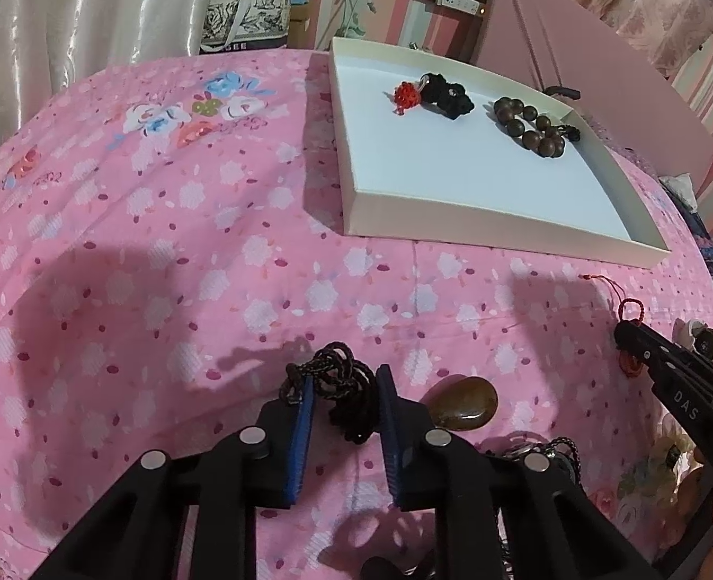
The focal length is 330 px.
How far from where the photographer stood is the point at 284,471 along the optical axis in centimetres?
6.5

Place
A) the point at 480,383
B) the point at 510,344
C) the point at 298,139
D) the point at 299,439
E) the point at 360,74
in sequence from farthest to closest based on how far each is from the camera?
1. the point at 360,74
2. the point at 298,139
3. the point at 510,344
4. the point at 480,383
5. the point at 299,439

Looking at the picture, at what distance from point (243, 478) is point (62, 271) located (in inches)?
5.26

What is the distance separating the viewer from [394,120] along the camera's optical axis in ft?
0.801

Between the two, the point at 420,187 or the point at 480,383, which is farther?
the point at 420,187

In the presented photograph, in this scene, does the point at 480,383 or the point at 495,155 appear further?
the point at 495,155

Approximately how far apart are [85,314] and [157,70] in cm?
28.8

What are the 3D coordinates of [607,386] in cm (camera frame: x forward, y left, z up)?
(16.2, -16.6, -6.2)

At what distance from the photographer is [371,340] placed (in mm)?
149

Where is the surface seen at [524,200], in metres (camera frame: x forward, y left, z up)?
(0.230, -0.134, 0.072)

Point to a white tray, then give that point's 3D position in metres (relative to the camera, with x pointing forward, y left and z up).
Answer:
(498, 225), at (0.174, -0.082, 0.037)

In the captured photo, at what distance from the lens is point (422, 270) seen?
0.174 meters

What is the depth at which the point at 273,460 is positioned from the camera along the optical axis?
68 millimetres

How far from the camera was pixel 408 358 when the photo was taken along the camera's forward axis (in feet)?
0.484

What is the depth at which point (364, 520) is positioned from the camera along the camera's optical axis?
10.8 cm

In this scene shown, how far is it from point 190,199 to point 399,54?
0.875ft

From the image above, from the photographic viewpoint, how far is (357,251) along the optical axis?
17.2cm

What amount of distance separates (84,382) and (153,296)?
0.054 meters
